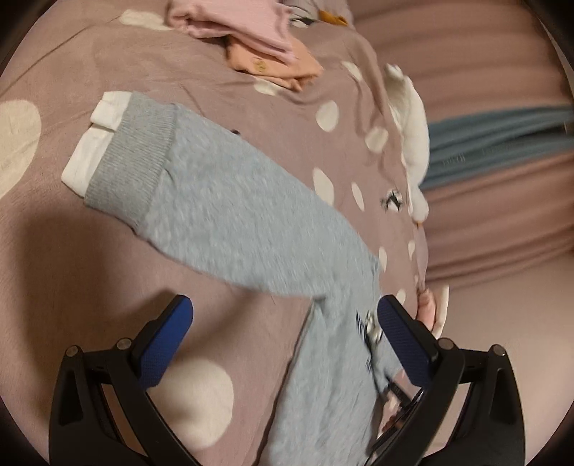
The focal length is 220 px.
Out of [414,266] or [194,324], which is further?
[414,266]

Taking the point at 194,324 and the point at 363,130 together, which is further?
the point at 363,130

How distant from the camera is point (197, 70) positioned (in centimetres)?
16.5

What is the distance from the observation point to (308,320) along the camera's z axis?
23.4 cm

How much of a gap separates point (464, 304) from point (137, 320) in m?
1.920

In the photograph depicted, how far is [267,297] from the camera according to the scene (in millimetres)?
194

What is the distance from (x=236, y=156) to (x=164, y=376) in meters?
0.194

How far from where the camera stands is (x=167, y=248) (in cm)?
13.0

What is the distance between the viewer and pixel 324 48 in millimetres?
371

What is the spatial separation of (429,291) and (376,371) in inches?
20.05

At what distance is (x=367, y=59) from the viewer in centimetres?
39.0

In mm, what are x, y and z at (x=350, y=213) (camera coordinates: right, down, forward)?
(122, -40, 411)

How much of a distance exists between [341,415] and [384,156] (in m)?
0.599

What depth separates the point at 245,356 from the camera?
0.510ft

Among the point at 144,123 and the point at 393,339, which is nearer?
the point at 393,339

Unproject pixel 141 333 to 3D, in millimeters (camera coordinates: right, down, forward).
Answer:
(-59, 40, 68)

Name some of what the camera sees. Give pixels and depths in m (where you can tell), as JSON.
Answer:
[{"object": "grey sweatshirt", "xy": [247, 219], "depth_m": 0.192}, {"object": "dotted bedspread", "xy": [89, 258]}]

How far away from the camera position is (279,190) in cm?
23.8
